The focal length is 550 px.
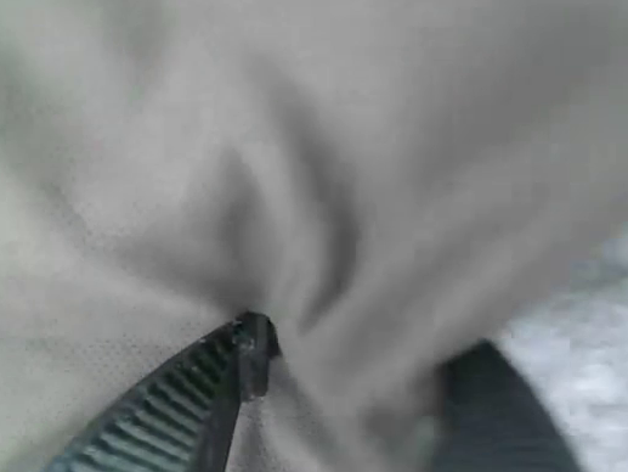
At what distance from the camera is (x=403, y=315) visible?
0.389ft

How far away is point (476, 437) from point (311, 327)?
4.5cm

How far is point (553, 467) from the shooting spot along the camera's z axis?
0.273ft

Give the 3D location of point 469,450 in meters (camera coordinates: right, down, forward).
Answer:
(0.025, 0.034, 0.088)

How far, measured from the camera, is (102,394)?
0.451 feet

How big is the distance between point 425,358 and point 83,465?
70 mm

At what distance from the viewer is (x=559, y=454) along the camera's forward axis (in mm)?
86

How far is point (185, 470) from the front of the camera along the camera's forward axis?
85 millimetres

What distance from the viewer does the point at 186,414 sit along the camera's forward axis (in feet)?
0.315

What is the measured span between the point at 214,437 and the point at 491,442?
47mm

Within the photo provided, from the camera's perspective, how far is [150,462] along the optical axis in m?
0.085

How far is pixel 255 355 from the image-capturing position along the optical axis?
12.0 cm

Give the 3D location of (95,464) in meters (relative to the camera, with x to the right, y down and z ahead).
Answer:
(-0.033, 0.035, 0.083)

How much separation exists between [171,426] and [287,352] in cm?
3.8

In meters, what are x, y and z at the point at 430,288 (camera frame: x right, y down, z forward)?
(0.025, 0.011, 0.117)

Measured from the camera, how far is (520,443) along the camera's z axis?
89 millimetres
